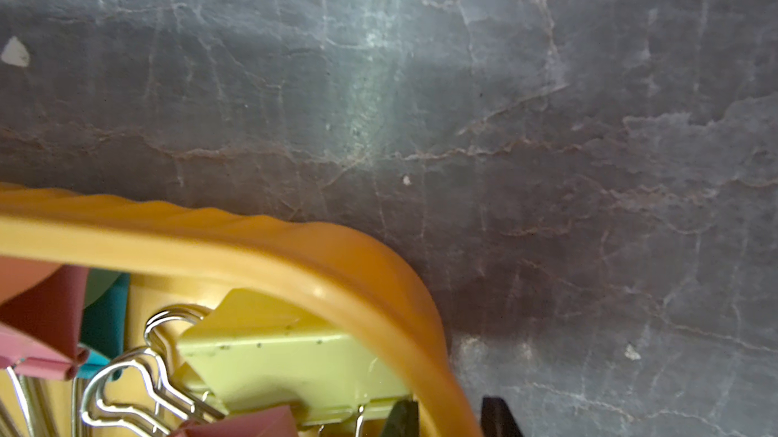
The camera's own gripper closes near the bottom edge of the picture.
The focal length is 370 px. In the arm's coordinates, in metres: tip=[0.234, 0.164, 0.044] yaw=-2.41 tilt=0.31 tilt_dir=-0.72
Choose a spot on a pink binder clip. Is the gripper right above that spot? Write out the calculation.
Pink binder clip: at (0, 309)
Where the gripper would land: (446, 425)
Error right in the picture ≈ -0.115 m
Error up in the picture ≈ 0.026 m
Picture right, in the arm's axes = (cos(yaw), sin(yaw)) = (cos(-2.41), sin(-2.41)) = (-0.744, -0.668)
Picture up, in the arm's axes = (-sin(yaw), cos(yaw)) = (0.668, -0.744)
Move = error right × picture right + error up × picture up = -0.115 × (-0.744, -0.668) + 0.026 × (0.668, -0.744) = (0.103, 0.057) m
Goal = tip + move = (0.234, 0.164) + (0.103, 0.057) = (0.337, 0.221) m
Length of the move = √(0.103² + 0.057²) = 0.118 m
Lined up (within 0.02 m)? 0.118 ≥ 0.02, so no
